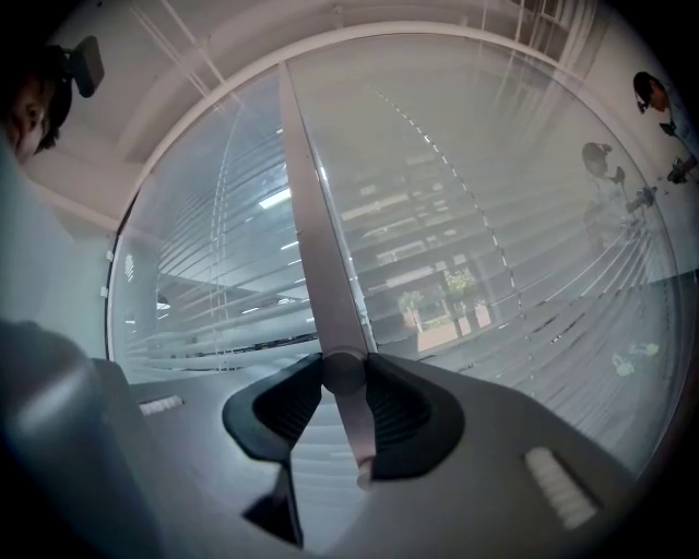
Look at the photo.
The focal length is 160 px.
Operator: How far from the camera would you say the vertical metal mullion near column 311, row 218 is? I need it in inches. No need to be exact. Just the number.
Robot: 5
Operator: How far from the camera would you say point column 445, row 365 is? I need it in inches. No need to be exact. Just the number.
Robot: 5
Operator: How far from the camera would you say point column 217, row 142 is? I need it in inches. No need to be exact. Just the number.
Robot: 12
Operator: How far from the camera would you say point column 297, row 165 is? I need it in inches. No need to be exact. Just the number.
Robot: 6
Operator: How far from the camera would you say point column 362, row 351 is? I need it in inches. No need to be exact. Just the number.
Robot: 4
